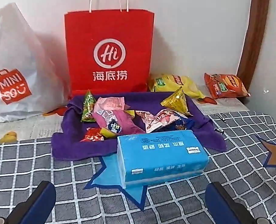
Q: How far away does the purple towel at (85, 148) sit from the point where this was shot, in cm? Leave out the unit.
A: 34.9
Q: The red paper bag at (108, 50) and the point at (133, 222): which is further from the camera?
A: red paper bag at (108, 50)
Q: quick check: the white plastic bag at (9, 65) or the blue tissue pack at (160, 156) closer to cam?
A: blue tissue pack
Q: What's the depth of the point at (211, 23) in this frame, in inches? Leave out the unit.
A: 23.6
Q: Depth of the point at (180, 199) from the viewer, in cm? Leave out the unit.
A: 29.7
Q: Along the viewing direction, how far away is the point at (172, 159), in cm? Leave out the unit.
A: 30.5
